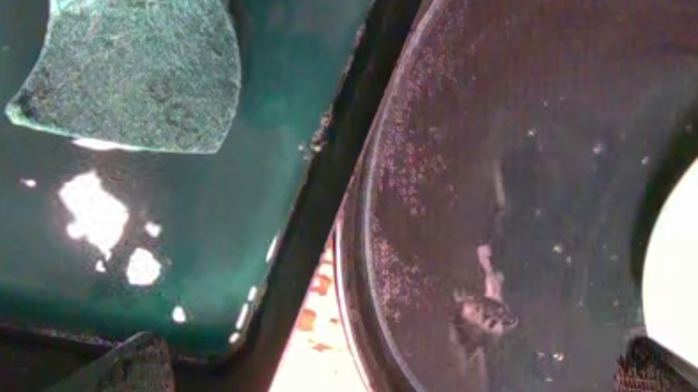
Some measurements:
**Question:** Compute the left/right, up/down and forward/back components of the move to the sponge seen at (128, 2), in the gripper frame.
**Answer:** 8 centimetres to the left, 4 centimetres up and 11 centimetres forward.

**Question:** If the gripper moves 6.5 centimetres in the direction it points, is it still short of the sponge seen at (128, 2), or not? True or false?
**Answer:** True.

